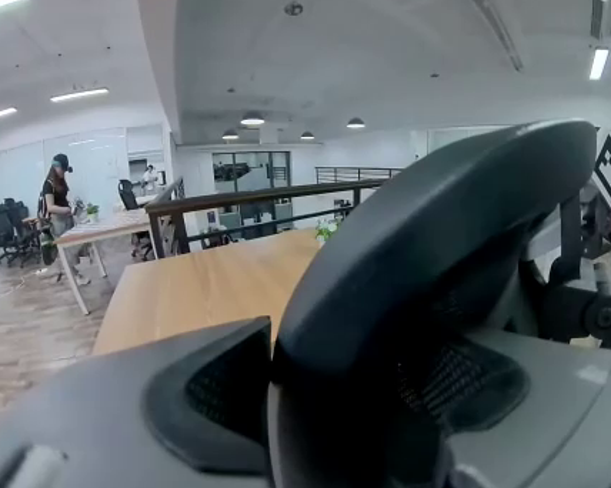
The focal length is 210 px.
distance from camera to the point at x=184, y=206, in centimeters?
approx. 121.6 centimeters
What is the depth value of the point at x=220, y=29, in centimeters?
approx. 231.3 centimeters
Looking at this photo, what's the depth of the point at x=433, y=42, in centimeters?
approx. 245.8 centimeters
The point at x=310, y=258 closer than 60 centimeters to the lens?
no
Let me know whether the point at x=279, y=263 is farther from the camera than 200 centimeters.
no
